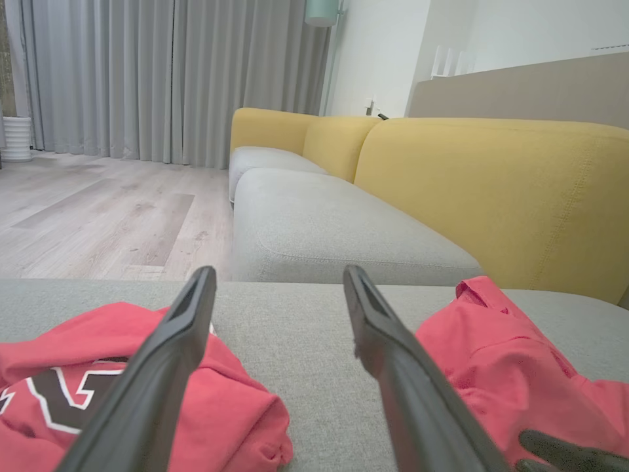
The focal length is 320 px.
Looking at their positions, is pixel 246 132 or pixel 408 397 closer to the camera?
pixel 408 397

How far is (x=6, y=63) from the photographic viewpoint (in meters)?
2.195

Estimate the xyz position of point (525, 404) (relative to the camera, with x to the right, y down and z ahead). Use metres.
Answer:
(0.129, 0.104, 0.203)

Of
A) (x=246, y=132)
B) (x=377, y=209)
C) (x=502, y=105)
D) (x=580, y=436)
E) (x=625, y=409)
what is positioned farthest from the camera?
(x=246, y=132)

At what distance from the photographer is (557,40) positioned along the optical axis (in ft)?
4.421

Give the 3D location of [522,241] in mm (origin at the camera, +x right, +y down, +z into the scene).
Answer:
(462, 13, 764)

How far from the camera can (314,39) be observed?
11.057ft

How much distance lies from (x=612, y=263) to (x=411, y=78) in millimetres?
1443

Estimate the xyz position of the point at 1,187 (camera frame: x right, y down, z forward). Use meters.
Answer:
(-1.894, -0.305, 1.712)

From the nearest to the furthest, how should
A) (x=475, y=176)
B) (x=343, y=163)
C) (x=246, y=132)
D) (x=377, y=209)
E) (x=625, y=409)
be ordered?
1. (x=625, y=409)
2. (x=475, y=176)
3. (x=377, y=209)
4. (x=343, y=163)
5. (x=246, y=132)

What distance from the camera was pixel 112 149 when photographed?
3.155 metres

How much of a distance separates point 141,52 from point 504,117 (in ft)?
10.553

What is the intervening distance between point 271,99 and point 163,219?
2.273 meters

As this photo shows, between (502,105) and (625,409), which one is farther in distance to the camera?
(502,105)

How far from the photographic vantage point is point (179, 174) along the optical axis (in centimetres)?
282.6

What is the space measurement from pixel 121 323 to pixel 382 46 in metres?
2.462

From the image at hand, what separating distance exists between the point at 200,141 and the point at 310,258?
10.371ft

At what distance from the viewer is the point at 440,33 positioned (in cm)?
178.0

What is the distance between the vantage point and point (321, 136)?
2.285m

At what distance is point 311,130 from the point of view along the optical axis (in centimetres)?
257.0

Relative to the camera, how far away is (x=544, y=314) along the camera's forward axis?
471 mm

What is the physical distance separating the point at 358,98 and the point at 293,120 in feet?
1.856
